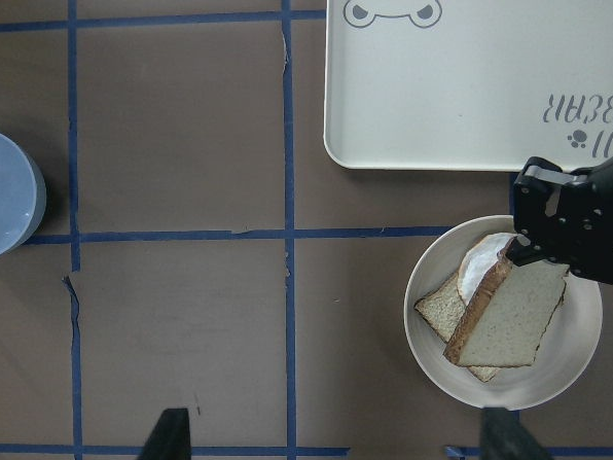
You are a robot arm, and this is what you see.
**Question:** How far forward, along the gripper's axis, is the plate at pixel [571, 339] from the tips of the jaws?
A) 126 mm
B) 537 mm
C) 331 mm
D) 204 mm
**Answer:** C

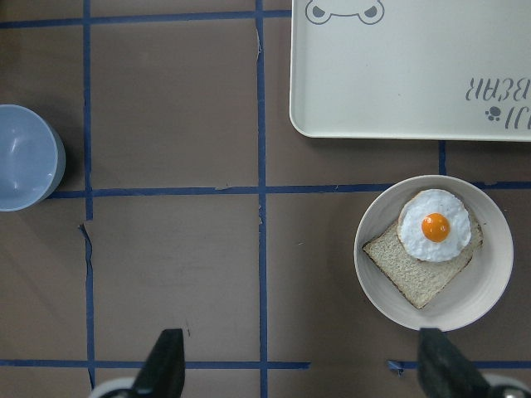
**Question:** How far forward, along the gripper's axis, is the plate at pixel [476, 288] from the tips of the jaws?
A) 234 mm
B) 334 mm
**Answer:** B

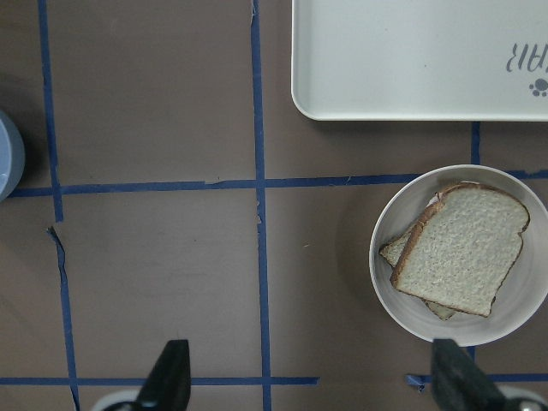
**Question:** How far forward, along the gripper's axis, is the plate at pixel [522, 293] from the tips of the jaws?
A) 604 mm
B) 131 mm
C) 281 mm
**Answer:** C

